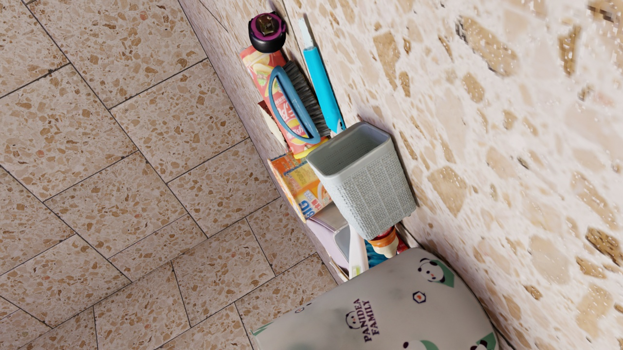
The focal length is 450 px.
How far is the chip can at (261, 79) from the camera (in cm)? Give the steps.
Opposite edges: (249, 46), (307, 154)
Real span parallel to the image plane: about 22.0 cm
Span in the image = sqrt((307 - 249)^2 + (154 - 46)^2) = 123 px
Distance = focal length * real span / span in the image = 450 * 22.0 / 123 = 80.5 cm
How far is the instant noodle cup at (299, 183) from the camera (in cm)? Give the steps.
Opposite edges: (281, 155), (318, 212)
Real span parallel to the image plane: about 13.6 cm
Span in the image = sqrt((318 - 281)^2 + (212 - 155)^2) = 68 px
Distance = focal length * real span / span in the image = 450 * 13.6 / 68 = 90.0 cm
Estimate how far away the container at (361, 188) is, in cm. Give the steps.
Opposite edges: (336, 135), (394, 225)
Real span parallel to the image plane: about 13.4 cm
Span in the image = sqrt((394 - 336)^2 + (225 - 135)^2) = 107 px
Distance = focal length * real span / span in the image = 450 * 13.4 / 107 = 56.4 cm
